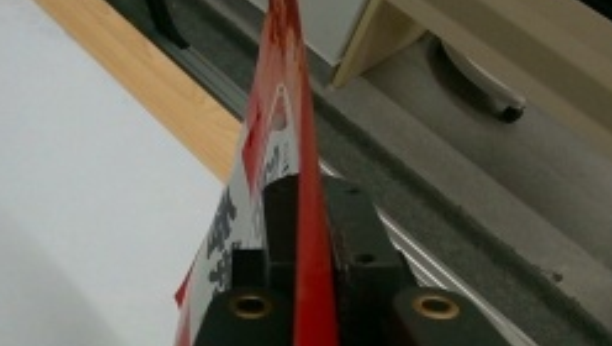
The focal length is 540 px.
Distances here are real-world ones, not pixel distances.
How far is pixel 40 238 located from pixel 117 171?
0.285 ft

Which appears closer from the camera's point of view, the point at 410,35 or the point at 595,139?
the point at 595,139

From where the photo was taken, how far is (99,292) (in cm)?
36.9

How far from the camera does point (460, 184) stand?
1549 mm

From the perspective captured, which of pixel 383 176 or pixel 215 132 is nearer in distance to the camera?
pixel 215 132

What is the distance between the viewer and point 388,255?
0.268ft

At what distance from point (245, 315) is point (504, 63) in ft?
4.52

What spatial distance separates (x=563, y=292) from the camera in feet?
4.62

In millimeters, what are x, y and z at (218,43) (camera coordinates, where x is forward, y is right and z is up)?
(1638, -271, 397)

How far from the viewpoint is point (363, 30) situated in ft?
4.97

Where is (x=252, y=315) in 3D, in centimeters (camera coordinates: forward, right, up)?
(7.1, -0.7, -1.9)

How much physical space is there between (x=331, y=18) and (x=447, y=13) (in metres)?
0.33

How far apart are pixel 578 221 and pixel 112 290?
154.6cm

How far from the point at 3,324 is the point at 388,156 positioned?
1.27m

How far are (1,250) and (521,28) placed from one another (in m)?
1.22

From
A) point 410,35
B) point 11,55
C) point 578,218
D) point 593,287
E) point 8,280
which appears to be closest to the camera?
point 8,280

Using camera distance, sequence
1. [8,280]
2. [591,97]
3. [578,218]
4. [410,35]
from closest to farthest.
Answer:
[8,280] → [591,97] → [578,218] → [410,35]

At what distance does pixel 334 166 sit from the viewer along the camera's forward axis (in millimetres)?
1434

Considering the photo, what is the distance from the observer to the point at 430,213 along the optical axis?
4.706 feet

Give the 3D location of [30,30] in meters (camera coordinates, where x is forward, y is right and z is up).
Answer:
(0.516, -0.275, 0.142)

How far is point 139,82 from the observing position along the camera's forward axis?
546 millimetres

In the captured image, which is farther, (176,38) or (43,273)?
(176,38)

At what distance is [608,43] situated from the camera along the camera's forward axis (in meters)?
1.18
